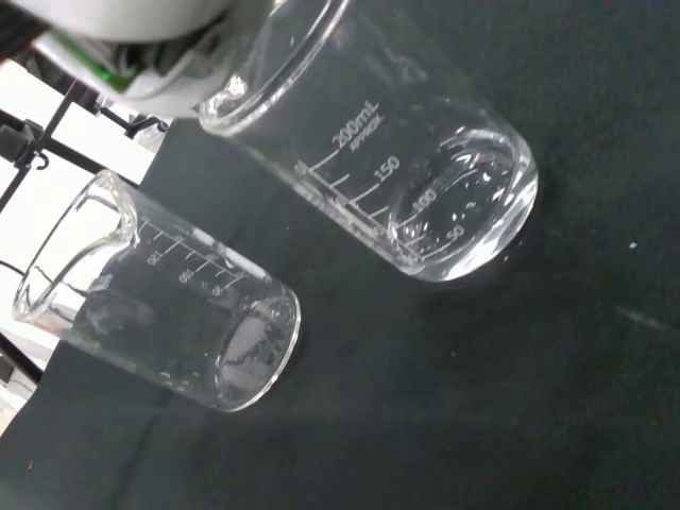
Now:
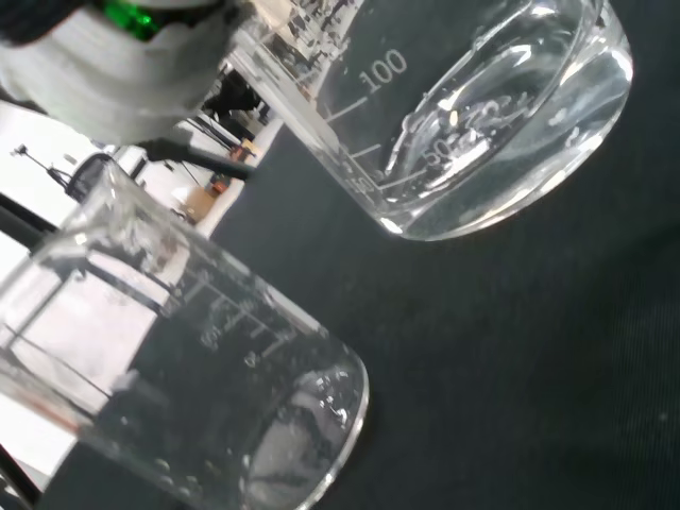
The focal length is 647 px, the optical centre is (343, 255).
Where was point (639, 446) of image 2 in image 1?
[438, 372]
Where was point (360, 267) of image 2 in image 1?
[295, 211]
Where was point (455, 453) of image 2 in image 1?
[349, 366]
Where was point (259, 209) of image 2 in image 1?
hidden
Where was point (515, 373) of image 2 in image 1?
[386, 318]
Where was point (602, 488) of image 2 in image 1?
[419, 393]
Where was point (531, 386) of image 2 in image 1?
[394, 328]
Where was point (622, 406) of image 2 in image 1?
[435, 347]
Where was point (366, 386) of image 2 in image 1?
[298, 310]
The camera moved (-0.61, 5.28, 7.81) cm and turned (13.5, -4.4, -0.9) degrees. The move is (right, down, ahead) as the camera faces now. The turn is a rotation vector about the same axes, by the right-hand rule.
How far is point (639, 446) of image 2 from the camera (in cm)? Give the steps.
Match in image 1: (438, 372)
Lens distortion: small
Without the rotation = (438, 372) rotated by (-13.5, 4.4, 0.9) degrees = (496, 545)
Disparity in x = 496 - 639 = -143 px
Pixels from centre = 496 - 343 = 153 px
Depth = (focal length × move right - pixels from centre × move ahead) / disparity = (647 × (-0.61) - 153 × 7.81) / (-143) = (-394.67 - 1194.93) / (-143) = -1589.6 / (-143) = 11.1 cm
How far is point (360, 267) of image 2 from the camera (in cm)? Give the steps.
Match in image 1: (295, 211)
Lens distortion: small
Without the rotation = (295, 211) rotated by (-13.5, 4.4, 0.9) degrees = (344, 364)
Disparity in y = 364 - 267 = 97 px
Pixels from centre = 364 - 255 = 109 px
Depth = (focal length × move down - pixels from centre × move ahead) / disparity = (647 × 5.28 - 109 × 7.81) / 97 = (3416.16 - 851.29) / 97 = 2564.87 / 97 = 26.4 cm
